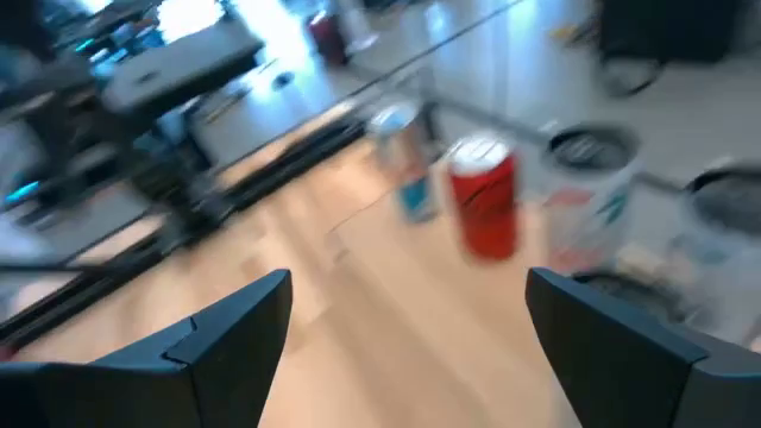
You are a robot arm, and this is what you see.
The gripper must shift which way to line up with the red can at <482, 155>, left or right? right
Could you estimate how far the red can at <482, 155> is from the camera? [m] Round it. 0.33
